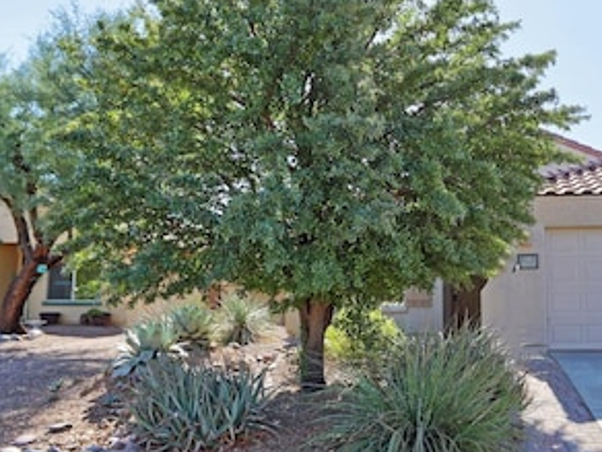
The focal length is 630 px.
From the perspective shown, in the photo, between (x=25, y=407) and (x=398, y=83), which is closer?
(x=398, y=83)

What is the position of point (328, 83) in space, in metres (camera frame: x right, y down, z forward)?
(0.31, -1.46, 6.50)

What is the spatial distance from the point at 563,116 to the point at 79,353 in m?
10.4

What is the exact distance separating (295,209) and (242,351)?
259 inches

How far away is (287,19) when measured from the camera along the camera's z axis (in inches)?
257

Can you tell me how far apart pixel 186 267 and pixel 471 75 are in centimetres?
376

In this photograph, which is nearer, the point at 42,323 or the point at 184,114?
the point at 184,114

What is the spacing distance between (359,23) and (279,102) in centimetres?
121

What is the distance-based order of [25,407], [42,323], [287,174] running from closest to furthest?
[287,174] < [25,407] < [42,323]

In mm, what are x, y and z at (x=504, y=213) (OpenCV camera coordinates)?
(2492, -157, 7436)

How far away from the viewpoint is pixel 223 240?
22.6 feet

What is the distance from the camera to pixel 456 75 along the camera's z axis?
273 inches

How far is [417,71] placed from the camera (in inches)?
276

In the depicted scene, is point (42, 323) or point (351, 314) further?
point (42, 323)

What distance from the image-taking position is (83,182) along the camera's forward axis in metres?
7.14

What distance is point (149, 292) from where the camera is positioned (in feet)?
24.5

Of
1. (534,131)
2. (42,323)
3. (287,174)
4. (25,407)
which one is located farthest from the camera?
(42,323)

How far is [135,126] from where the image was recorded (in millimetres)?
7389

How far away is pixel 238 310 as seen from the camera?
44.2ft

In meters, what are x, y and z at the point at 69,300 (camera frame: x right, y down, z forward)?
(-7.39, 2.43, 22.80)

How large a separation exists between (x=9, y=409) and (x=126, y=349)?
228cm

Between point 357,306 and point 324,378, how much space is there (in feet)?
4.13

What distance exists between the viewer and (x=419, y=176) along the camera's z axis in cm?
642
